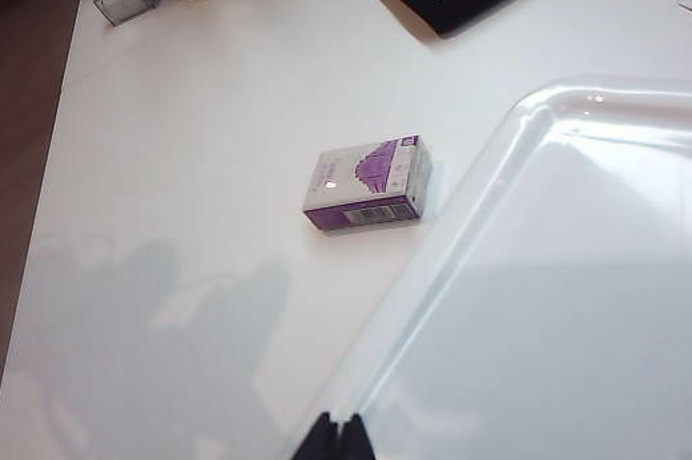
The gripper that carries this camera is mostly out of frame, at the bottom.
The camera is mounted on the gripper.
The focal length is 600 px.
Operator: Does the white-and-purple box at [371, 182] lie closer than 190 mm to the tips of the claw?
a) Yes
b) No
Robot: b
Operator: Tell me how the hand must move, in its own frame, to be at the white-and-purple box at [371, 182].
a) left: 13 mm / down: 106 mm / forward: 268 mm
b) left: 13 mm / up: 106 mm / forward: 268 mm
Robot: a
